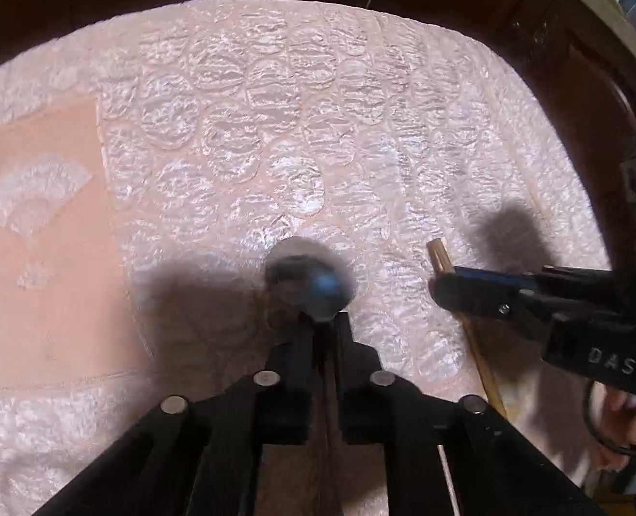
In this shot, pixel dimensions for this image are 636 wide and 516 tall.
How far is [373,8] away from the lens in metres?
0.621

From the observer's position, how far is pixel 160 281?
11.3cm

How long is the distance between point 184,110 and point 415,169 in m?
0.137

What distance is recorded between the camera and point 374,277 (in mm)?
144

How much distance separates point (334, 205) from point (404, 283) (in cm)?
5.4

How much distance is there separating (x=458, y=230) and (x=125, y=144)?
19.3 cm

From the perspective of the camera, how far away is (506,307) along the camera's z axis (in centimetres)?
11.7

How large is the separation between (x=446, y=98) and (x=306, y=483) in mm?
255

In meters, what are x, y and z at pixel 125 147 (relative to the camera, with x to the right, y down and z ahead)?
(-0.092, -0.052, 0.114)

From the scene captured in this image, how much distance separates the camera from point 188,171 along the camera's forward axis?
0.127 meters

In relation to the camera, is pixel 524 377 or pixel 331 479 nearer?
pixel 331 479

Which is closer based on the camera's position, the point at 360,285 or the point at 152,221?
the point at 152,221

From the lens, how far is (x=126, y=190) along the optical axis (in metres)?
0.115

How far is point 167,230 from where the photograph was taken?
12.0 cm

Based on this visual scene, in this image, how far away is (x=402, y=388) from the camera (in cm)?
7.6

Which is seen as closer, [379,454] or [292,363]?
[292,363]

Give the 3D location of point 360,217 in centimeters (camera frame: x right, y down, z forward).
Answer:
(2.2, -2.1, 15.4)

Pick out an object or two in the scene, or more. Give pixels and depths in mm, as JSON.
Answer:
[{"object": "pink embossed tablecloth", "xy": [276, 128], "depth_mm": 145}, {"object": "metal spoon", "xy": [309, 283], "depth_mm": 129}]
